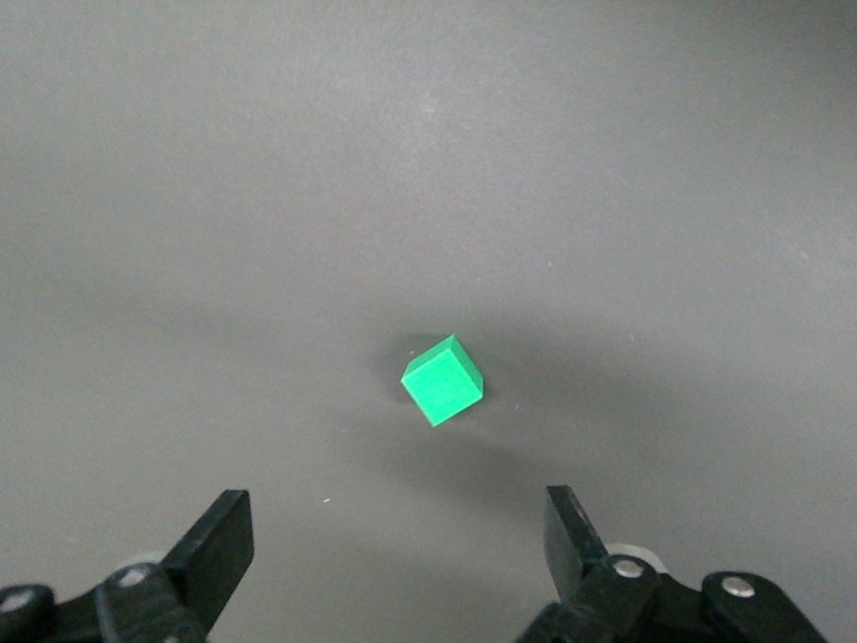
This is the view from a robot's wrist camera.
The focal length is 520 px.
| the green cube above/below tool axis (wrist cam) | up: 2 centimetres |
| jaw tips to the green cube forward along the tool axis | 14 centimetres |
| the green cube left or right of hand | right |
